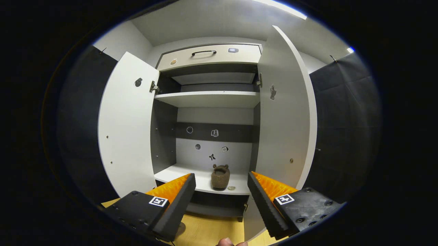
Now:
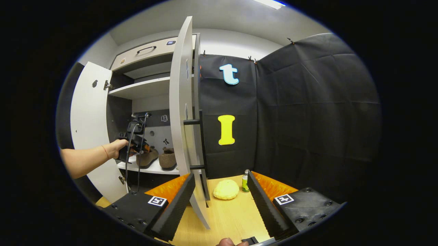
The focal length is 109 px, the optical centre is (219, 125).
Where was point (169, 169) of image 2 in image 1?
[221, 189]
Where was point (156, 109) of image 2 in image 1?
[207, 122]
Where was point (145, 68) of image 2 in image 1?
[200, 75]
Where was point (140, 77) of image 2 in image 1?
[188, 83]
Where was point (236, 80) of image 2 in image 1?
hidden
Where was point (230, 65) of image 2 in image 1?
hidden
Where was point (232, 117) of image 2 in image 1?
hidden
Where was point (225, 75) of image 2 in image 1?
hidden
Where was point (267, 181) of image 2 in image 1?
on the gripper
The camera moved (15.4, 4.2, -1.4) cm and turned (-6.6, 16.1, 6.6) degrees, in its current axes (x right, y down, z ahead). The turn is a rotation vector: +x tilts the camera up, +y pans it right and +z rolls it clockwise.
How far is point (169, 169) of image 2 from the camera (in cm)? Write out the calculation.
Match in image 1: (221, 189)
Lens distortion: too large to triangulate
Depth ≈ 42.8 cm
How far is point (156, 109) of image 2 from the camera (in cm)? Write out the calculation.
Match in image 1: (207, 122)
Lens distortion: too large to triangulate
Depth ≈ 64.7 cm
